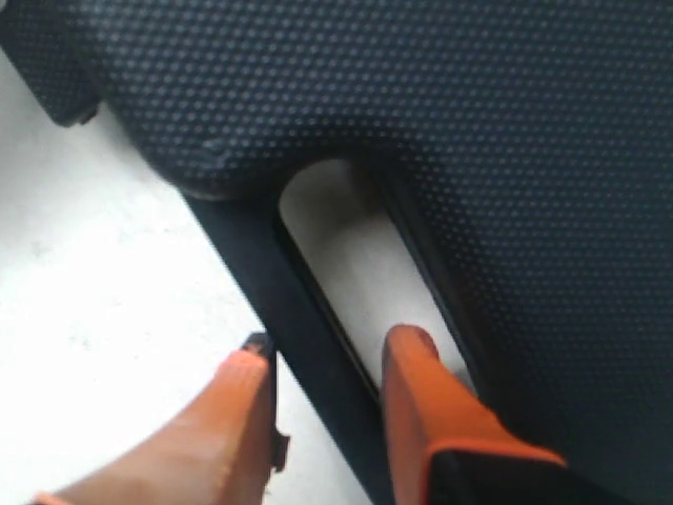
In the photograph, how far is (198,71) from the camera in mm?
82

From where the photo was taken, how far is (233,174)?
8.5 cm

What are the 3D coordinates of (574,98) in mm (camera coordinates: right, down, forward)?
(42, -23, 92)

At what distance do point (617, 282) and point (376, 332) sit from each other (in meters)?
0.070

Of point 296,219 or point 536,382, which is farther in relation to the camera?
point 296,219

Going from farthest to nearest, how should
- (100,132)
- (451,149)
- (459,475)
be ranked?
(100,132) → (451,149) → (459,475)

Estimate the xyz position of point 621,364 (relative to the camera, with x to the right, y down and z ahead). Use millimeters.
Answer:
(55, 26, 101)

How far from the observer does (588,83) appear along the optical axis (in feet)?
0.300

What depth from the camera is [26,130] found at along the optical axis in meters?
0.131

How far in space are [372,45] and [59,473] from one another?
0.155 m

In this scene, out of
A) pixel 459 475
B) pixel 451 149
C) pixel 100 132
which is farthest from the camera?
pixel 100 132

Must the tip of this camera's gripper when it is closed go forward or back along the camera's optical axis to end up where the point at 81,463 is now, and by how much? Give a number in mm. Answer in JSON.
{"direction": "forward", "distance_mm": 37}

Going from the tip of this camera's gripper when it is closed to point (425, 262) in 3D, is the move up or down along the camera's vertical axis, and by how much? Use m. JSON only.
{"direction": "up", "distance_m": 0.026}

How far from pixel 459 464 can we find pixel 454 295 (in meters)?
0.035

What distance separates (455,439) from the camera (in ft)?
0.243

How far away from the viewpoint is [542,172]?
9.4 cm

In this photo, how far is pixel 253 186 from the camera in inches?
3.51

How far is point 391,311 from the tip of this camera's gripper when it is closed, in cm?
3.5

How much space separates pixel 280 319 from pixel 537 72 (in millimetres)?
65

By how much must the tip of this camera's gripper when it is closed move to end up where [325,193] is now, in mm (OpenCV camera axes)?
(-2, -42, 19)

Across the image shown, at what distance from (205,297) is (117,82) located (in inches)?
3.00

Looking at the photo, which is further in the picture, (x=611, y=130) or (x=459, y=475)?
(x=611, y=130)

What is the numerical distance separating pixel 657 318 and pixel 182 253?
11.2cm

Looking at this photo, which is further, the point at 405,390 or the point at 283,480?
the point at 283,480

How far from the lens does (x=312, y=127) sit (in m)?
0.086

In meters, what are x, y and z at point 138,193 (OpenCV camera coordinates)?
(-0.052, -0.010, 0.137)

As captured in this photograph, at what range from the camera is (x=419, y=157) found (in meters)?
0.091
